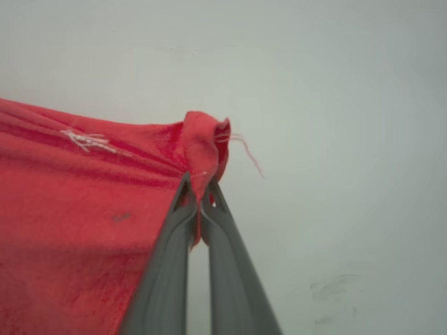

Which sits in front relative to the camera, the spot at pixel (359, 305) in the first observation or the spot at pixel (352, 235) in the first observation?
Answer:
The spot at pixel (352, 235) in the first observation.
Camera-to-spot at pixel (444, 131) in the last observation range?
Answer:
350mm.
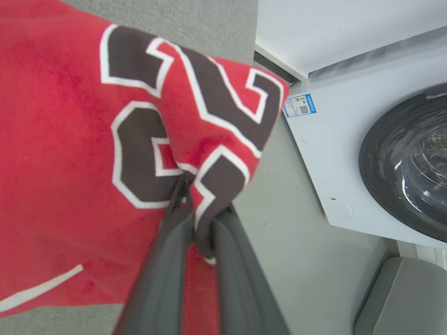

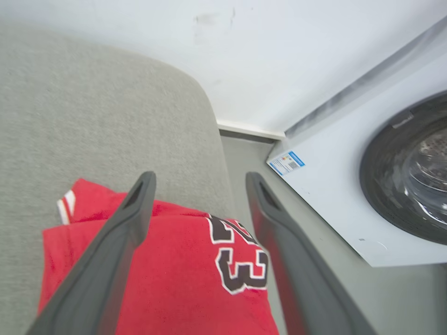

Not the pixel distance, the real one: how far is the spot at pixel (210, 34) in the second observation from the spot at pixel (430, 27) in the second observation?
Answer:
724mm.
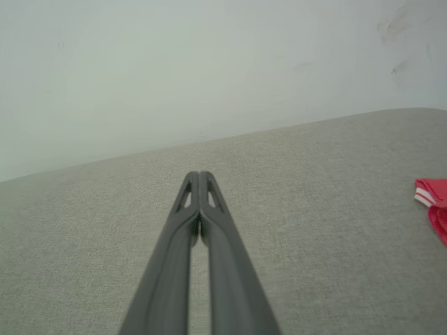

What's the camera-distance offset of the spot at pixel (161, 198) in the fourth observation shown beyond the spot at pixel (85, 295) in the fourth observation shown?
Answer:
102mm.
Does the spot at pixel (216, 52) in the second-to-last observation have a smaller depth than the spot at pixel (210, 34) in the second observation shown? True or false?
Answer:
False.
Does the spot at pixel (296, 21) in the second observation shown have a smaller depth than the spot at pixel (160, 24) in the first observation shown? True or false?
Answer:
False.
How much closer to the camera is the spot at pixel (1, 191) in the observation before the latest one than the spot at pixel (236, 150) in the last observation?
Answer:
228mm.
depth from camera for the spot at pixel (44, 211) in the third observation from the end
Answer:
99mm.
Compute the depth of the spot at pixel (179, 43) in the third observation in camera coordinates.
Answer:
489mm.
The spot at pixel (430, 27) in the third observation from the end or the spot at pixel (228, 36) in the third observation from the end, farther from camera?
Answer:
The spot at pixel (430, 27) in the third observation from the end.
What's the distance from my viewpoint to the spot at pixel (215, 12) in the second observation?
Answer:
246mm.
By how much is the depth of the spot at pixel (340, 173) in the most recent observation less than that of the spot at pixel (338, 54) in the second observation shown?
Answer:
486mm.
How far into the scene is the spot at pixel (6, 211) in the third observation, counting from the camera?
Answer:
158mm.
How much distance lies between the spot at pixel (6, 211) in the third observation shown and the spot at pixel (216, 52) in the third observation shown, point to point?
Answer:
513mm.
